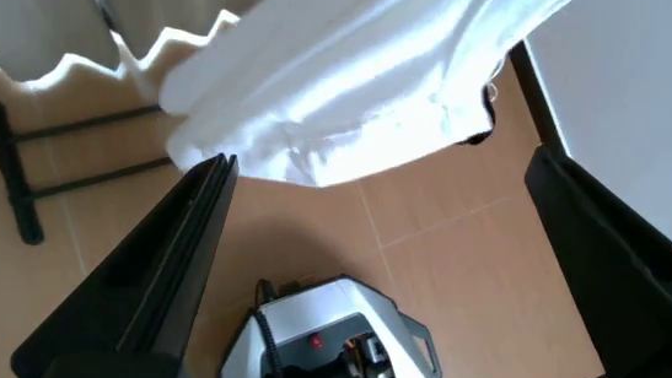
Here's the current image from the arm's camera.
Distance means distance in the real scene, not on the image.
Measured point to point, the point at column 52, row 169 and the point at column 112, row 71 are 0.328 meters apart.
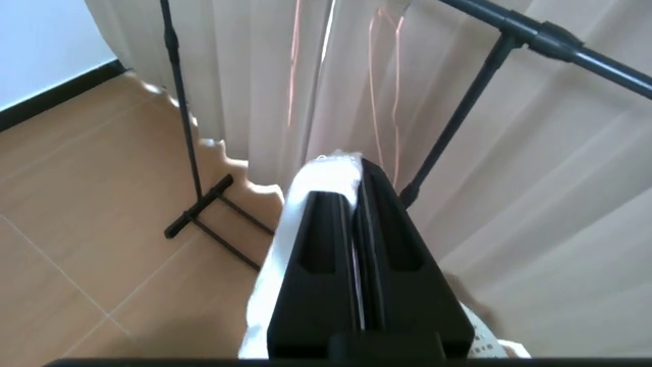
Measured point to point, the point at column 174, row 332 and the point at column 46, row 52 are 1.424 meters apart.
